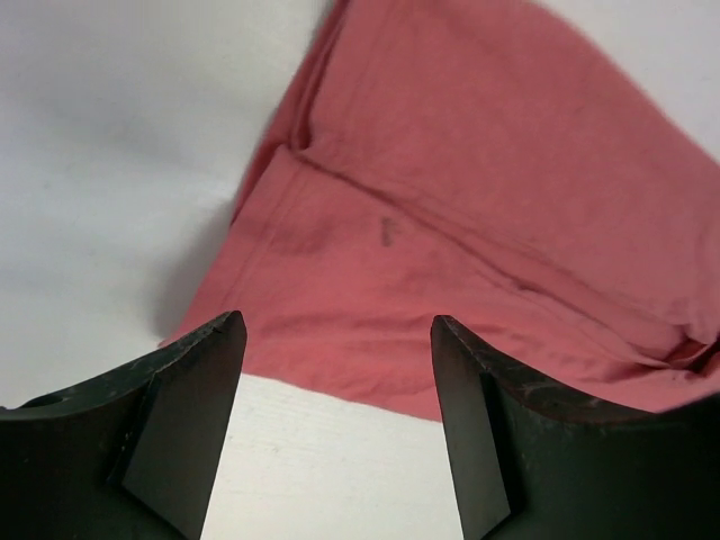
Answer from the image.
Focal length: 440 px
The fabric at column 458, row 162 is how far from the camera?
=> That's 0.240m.
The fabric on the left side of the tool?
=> No.
